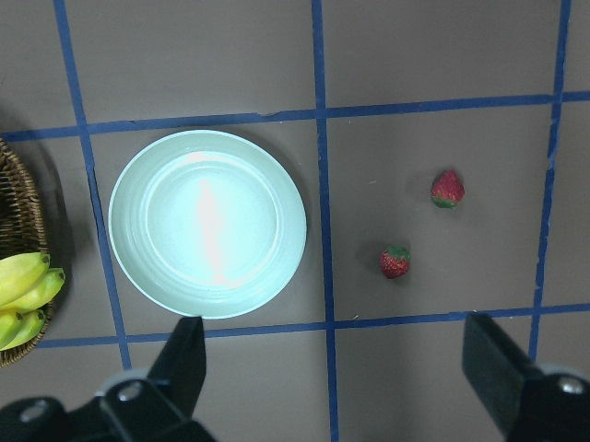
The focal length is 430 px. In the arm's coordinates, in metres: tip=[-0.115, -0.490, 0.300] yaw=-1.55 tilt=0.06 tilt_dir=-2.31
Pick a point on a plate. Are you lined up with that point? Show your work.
Plate: pixel (207, 230)
Where the gripper would land: (307, 187)
Error right in the image ≈ -0.106 m
Error up in the image ≈ -0.044 m
Image right, in the arm's axes = (cos(yaw), sin(yaw)) = (cos(-1.55), sin(-1.55)) = (0.021, -1.000)
Image up, in the arm's axes = (-sin(yaw), cos(yaw)) = (1.000, 0.021)
Move = error right * image right + error up * image up = -0.106 * (0.021, -1.000) + (-0.044) * (1.000, 0.021) = (-0.046, 0.105) m
Goal = tip + move = (-0.115, -0.490) + (-0.046, 0.105) = (-0.161, -0.385) m
Length of the move = sqrt((-0.046)^2 + 0.105^2) = 0.115 m
Lined up (within 0.02 m)? 0.115 >= 0.02, so no
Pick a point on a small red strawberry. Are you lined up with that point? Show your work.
Small red strawberry: pixel (394, 260)
Where the gripper would land: (307, 187)
Error right in the image ≈ 0.088 m
Error up in the image ≈ -0.076 m
Image right, in the arm's axes = (cos(yaw), sin(yaw)) = (cos(-1.55), sin(-1.55)) = (0.021, -1.000)
Image up, in the arm's axes = (-sin(yaw), cos(yaw)) = (1.000, 0.021)
Move = error right * image right + error up * image up = 0.088 * (0.021, -1.000) + (-0.076) * (1.000, 0.021) = (-0.074, -0.090) m
Goal = tip + move = (-0.115, -0.490) + (-0.074, -0.090) = (-0.189, -0.580) m
Length of the move = sqrt((-0.074)^2 + (-0.090)^2) = 0.117 m
Lined up (within 0.02 m)? 0.117 >= 0.02, so no
